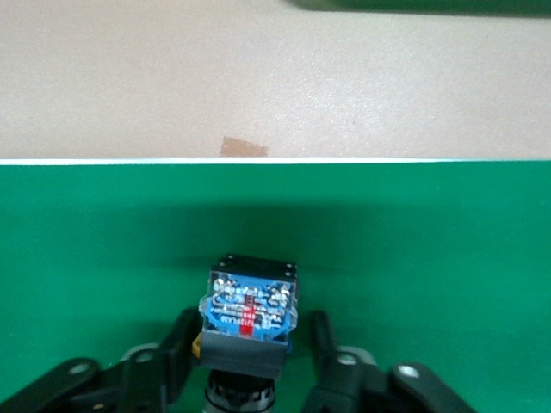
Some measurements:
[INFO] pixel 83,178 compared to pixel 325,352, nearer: pixel 325,352
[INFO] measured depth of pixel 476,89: 193 millimetres
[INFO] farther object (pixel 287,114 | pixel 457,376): pixel 287,114
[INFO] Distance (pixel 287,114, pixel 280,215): 88 millimetres
